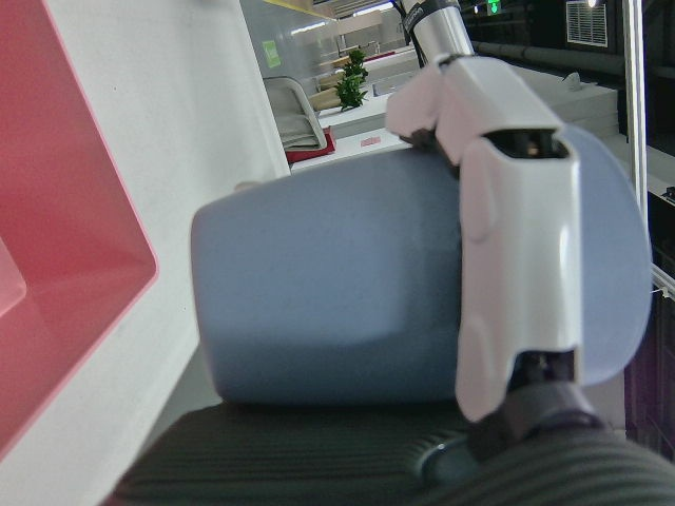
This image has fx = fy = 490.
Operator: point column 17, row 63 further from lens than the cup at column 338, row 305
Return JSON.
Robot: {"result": true}
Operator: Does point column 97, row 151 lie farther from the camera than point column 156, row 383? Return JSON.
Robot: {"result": false}
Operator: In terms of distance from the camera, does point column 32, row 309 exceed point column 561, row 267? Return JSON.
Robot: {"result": true}
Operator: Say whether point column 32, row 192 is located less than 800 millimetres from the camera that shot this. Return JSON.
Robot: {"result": true}
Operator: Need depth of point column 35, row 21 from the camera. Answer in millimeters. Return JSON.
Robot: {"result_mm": 307}
